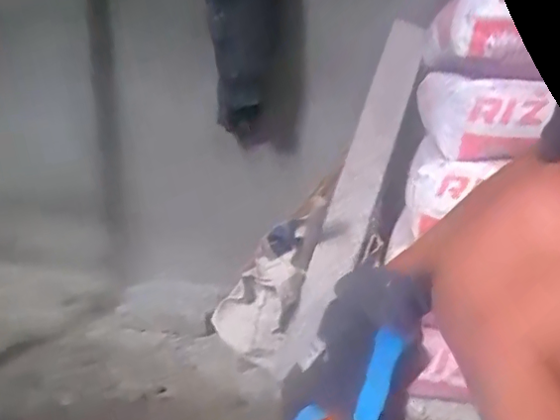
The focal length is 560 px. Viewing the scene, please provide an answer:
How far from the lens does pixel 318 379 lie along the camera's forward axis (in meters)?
0.352

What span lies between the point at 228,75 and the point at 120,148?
0.245 metres

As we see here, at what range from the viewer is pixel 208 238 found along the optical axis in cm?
130.2

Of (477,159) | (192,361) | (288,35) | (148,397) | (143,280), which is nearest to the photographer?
(477,159)

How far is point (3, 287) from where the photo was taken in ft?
3.727

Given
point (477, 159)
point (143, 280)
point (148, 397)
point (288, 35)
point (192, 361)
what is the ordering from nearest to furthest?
point (477, 159), point (148, 397), point (192, 361), point (288, 35), point (143, 280)

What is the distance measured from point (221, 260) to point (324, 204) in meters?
0.439

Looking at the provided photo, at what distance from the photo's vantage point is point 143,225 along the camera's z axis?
3.899 ft

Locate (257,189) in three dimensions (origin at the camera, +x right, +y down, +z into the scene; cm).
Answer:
(-5.3, -4.8, 130.2)

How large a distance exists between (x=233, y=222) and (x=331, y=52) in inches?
18.65

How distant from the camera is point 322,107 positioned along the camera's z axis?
4.550 ft

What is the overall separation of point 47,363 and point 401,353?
2.545 feet

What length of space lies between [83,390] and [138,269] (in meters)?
0.405

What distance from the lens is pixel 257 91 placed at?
44.89 inches

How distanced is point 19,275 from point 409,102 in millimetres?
840

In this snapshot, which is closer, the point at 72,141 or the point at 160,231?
the point at 72,141

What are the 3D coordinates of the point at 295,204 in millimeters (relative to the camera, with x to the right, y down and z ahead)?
(40, -14, 1419)

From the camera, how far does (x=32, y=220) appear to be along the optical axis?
3.448 ft

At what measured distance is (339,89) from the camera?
4.704ft

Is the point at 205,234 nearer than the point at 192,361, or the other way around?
the point at 192,361

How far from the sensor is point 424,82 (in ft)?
3.281

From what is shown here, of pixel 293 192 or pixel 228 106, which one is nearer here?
pixel 228 106

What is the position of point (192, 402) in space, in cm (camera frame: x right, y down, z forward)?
(-14.2, 31.5, 90.6)
